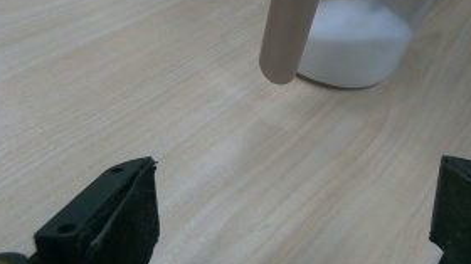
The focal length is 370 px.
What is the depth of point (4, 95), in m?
0.158
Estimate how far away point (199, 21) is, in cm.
21.3
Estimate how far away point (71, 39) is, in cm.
18.7
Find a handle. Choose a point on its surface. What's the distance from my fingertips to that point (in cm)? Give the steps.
Where the fingertips would meet: at (298, 174), depth ≈ 11.4 cm
Handle: at (286, 47), depth ≈ 14.2 cm
Forward = object depth − fingertip depth = 14.2 − 11.4 = 2.8 cm
Right of the fingertips ≈ -0.2 cm
Down from the fingertips ≈ -4.7 cm
Straight-line distance = √(forward² + right² + down²) = √(2.8² + (-0.2)² + (-4.7)²) = 5.5 cm
